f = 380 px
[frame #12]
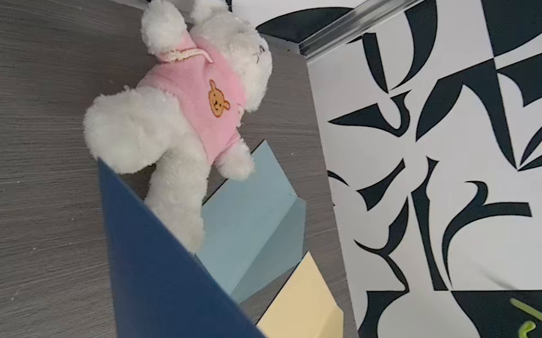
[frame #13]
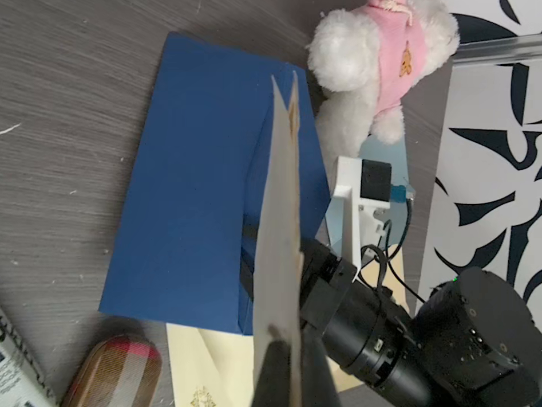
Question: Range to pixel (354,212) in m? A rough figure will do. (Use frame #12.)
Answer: 0.77 m.

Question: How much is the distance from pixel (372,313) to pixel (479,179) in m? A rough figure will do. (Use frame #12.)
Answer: 0.31 m.

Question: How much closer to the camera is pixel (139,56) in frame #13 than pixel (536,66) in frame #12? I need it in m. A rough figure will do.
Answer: 0.26 m.

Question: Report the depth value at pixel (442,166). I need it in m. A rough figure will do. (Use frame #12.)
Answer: 0.66 m.

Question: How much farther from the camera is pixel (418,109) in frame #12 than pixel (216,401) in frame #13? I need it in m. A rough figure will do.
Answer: 0.29 m.

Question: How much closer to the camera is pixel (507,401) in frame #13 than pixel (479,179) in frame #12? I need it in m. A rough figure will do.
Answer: 0.38 m.

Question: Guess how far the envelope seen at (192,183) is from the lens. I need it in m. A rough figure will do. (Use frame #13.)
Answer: 0.32 m.

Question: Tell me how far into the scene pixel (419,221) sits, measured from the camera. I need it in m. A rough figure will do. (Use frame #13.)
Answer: 0.71 m.

